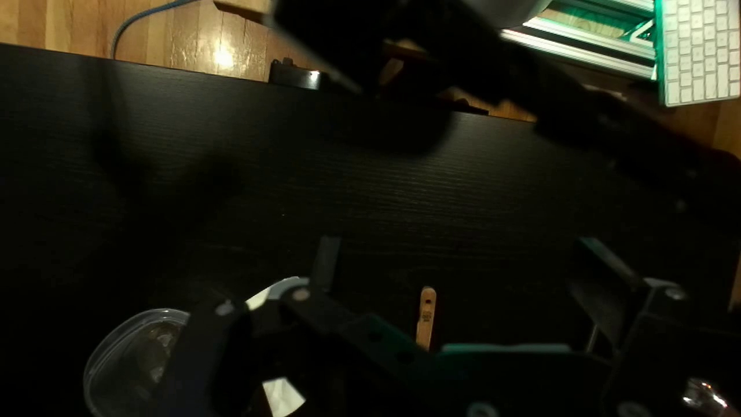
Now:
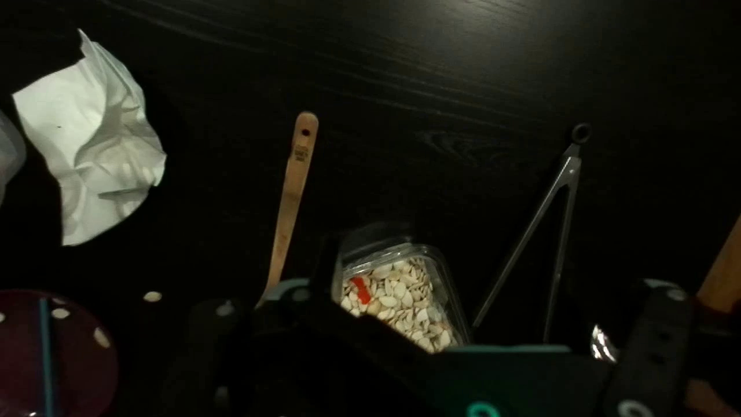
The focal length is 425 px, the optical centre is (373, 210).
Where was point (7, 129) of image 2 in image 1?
hidden
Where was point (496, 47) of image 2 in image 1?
[546, 219]
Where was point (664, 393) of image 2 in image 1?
on the gripper
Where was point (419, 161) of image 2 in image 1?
[508, 304]
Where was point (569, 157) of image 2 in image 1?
hidden
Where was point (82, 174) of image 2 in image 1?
hidden
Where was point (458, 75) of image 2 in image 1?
[524, 242]
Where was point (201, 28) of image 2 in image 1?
[350, 246]
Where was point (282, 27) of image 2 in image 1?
[403, 235]
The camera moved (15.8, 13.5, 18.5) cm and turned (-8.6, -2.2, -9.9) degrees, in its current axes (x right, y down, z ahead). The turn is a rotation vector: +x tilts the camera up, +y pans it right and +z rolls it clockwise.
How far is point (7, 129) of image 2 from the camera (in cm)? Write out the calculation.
Same point in image 1: hidden, so can't triangulate
Estimated depth ≈ 41.6 cm
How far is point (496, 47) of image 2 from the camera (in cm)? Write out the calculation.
Same point in image 1: (546, 219)
Lens distortion: small
Corrected for the turn = (546, 219) rotated by (8.6, 2.2, 9.9) degrees = (567, 187)
Disparity in y = 187 − 47 = 140 px
Pixels from centre = 187 − 210 = -23 px
Depth = (focal length × move down − pixels from centre × move ahead) / disparity = (425 × 13.5 − (-23) × 18.5) / 140 = (5737.5 − (-425.5)) / 140 = 6163 / 140 = 44.0 cm
